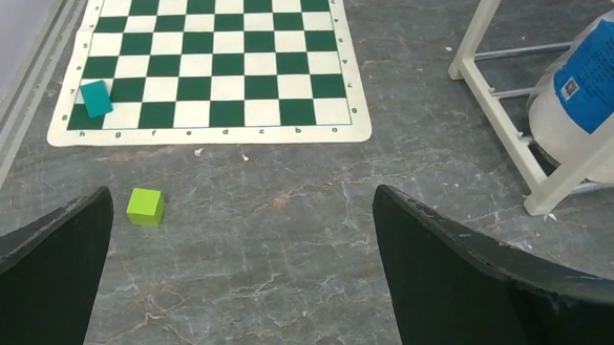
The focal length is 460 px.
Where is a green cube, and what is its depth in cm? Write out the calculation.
Pixel: (147, 198)
Edges: (143, 226), (148, 189)
Apparent size = sqrt((148 - 143)^2 + (226 - 189)^2) = 37 px
True size ≈ 3.2 cm
Depth = focal length * true size / apparent size = 460 * 3.2 / 37 = 39.8 cm
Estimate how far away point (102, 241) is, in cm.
13.8
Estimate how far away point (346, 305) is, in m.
0.363
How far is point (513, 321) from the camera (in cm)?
7.2
